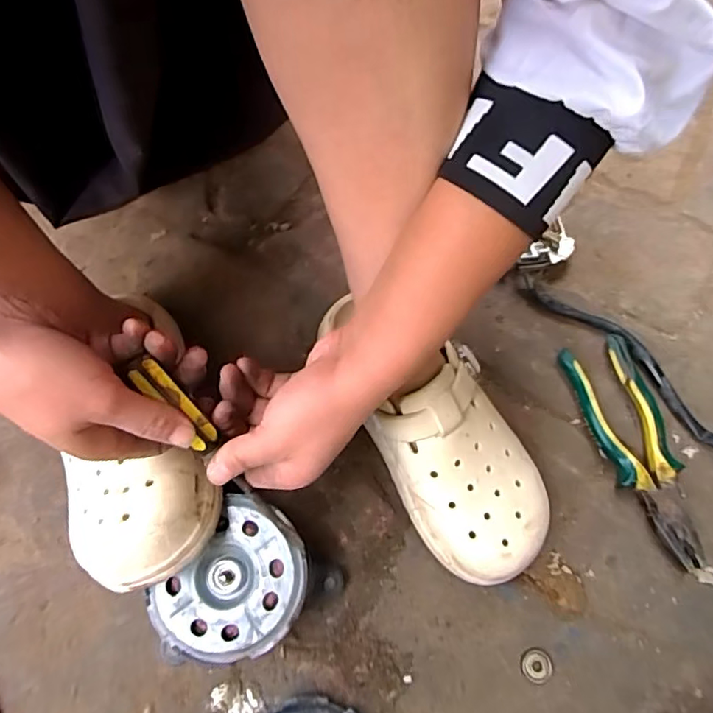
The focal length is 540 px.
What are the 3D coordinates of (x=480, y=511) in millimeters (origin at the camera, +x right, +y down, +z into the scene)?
(90, 112, 393)

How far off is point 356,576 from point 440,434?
140 mm

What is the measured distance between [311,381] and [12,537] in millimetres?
322

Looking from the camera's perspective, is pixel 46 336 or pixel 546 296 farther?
pixel 546 296

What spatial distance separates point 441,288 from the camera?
26.9 centimetres

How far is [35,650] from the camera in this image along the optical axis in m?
0.414

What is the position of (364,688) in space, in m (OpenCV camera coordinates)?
(0.006, 0.248, 0.406)

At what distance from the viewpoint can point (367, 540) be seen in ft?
1.447

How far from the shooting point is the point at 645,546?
436 mm

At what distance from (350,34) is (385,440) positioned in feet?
0.937

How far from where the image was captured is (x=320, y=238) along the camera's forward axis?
531mm

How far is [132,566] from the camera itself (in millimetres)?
330

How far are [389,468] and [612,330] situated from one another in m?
0.237

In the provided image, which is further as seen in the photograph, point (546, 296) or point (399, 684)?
point (546, 296)

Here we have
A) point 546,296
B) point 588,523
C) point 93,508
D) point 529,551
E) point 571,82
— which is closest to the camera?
point 571,82

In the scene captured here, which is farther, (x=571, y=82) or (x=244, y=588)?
(x=244, y=588)

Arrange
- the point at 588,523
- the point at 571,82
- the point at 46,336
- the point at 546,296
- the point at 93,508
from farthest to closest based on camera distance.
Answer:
the point at 546,296, the point at 588,523, the point at 93,508, the point at 46,336, the point at 571,82

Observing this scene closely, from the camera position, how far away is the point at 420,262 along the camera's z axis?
270mm

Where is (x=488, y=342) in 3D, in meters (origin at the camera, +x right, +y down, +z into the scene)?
(0.119, -0.012, 0.492)

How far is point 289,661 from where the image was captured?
412mm

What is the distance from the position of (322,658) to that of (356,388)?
25.1cm

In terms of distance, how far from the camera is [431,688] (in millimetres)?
406

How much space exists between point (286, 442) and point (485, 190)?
6.39 inches
